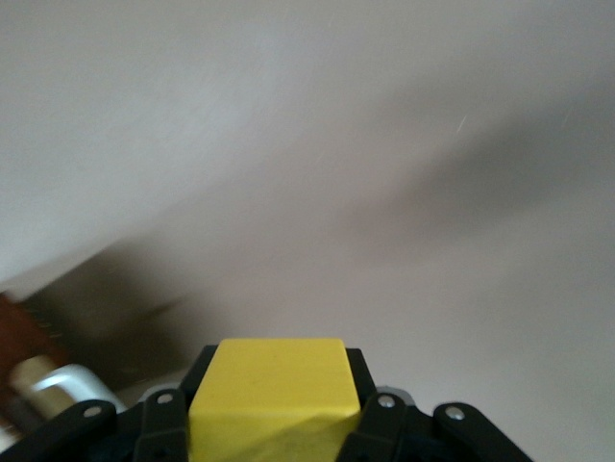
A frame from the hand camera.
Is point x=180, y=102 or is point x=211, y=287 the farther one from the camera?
point x=211, y=287
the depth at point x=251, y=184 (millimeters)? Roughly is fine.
372 millimetres
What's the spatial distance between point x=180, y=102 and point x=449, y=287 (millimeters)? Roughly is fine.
328 millimetres
